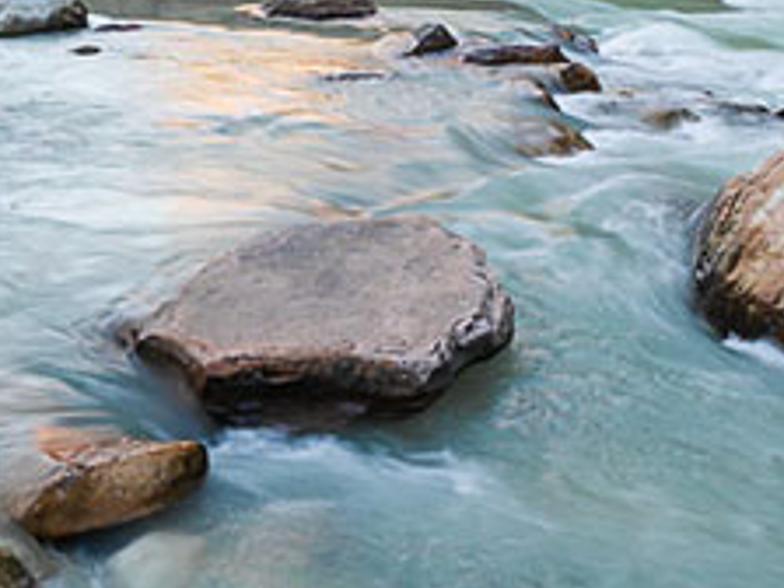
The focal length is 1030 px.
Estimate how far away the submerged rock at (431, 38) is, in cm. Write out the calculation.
Endpoints: (404, 51), (458, 44)
True size ≈ 28.8 cm
Size in the image = √((458 − 404)² + (51 − 44)²) = 54 px
Depth = focal length × true size / size in the image = 1030 × 28.8 / 54 = 549.3 cm
